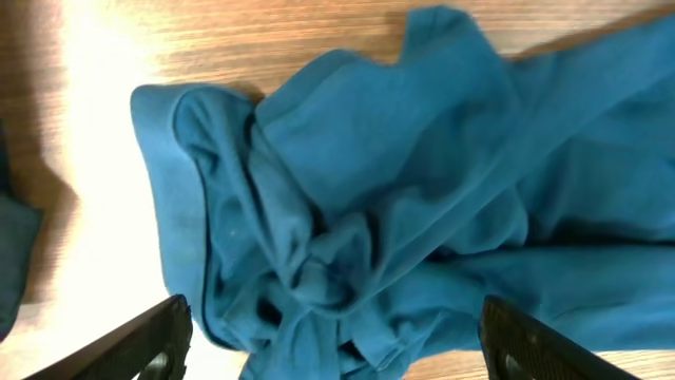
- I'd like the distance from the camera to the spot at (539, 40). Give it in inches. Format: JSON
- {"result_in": 10}
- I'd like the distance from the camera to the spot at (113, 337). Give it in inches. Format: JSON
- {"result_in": 3}
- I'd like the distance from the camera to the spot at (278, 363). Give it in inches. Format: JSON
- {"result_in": 8}
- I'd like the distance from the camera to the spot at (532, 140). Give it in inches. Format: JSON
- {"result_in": 9}
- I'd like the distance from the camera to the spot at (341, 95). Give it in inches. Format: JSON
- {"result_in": 7}
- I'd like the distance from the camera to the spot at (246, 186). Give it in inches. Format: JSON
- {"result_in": 7}
